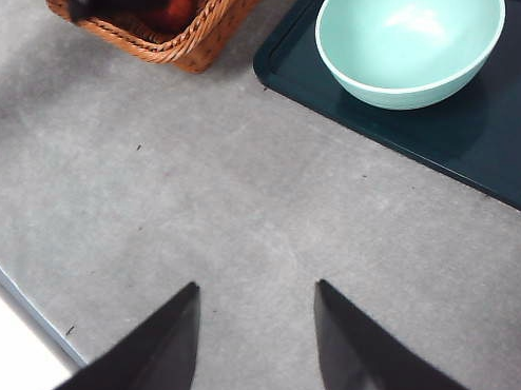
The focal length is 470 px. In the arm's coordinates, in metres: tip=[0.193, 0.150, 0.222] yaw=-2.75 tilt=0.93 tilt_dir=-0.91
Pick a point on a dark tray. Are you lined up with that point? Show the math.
Dark tray: at (507, 136)
Where the gripper would land, going straight down: (364, 386)
Offset right in the picture: about 0.112 m
Offset up in the picture: about 0.152 m
Picture right, in the arm's axes = (cos(yaw), sin(yaw)) = (cos(-2.75), sin(-2.75)) = (-0.924, -0.382)
Picture up, in the arm's axes = (-sin(yaw), cos(yaw)) = (0.382, -0.924)
Move = offset right * picture right + offset up * picture up = 0.112 * (-0.924, -0.382) + 0.152 * (0.382, -0.924) = (-0.045, -0.183) m
Goal = tip + move = (0.193, 0.150) + (-0.045, -0.183) = (0.148, -0.033) m
Distance to move = sqrt((-0.045)^2 + (-0.183)^2) = 0.188 m
Lined up (within 0.02 m)? 0.188 >= 0.02, so no
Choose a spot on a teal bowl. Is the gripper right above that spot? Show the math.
Teal bowl: at (409, 26)
Where the gripper would land, going straight down: (364, 386)
Offset right in the picture: about 0.065 m
Offset up in the picture: about 0.254 m
Picture right, in the arm's axes = (cos(yaw), sin(yaw)) = (cos(-2.75), sin(-2.75)) = (-0.924, -0.382)
Picture up, in the arm's axes = (-sin(yaw), cos(yaw)) = (0.382, -0.924)
Move = offset right * picture right + offset up * picture up = 0.065 * (-0.924, -0.382) + 0.254 * (0.382, -0.924) = (0.037, -0.260) m
Goal = tip + move = (0.193, 0.150) + (0.037, -0.260) = (0.230, -0.110) m
Distance to move = sqrt(0.037^2 + (-0.260)^2) = 0.263 m
Lined up (within 0.02 m)? 0.263 >= 0.02, so no
